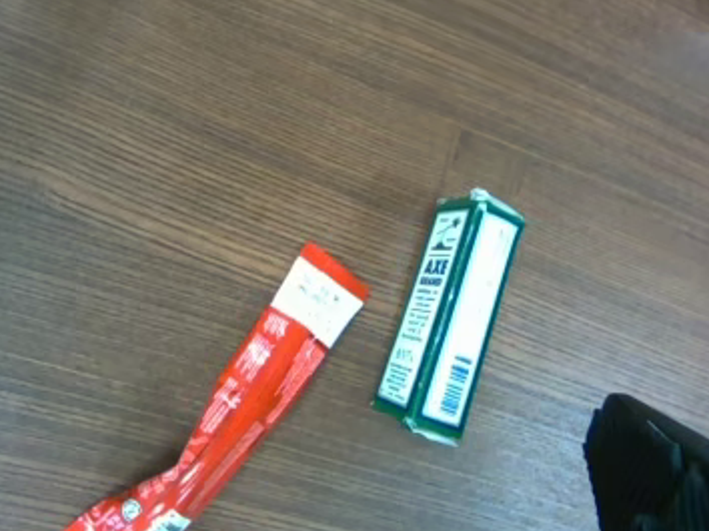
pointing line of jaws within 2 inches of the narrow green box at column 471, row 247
No

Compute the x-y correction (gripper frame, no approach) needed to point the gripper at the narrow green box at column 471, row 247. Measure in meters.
You'd move 0.082 meters right and 0.060 meters down.

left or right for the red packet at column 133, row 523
Looks like left.

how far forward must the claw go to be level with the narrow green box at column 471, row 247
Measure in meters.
Around 0.158 meters forward.

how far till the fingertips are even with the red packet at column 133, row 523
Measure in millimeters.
The red packet at column 133, row 523 is 91 millimeters ahead.

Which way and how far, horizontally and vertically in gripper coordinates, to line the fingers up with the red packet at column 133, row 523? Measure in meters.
You'd move 0.050 meters left and 0.139 meters down.

